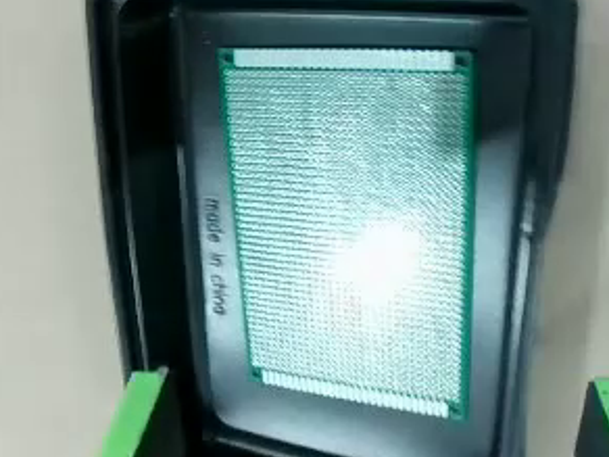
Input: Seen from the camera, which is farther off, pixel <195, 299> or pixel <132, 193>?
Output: pixel <195, 299>
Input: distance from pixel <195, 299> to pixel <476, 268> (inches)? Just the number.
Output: 4.1
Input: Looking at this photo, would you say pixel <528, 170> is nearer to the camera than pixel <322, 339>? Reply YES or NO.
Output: YES
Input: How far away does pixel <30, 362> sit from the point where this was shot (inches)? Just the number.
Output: 13.1
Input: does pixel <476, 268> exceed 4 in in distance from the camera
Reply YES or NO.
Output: YES
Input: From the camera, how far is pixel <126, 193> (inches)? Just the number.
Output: 9.1
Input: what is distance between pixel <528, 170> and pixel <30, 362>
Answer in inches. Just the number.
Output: 10.0
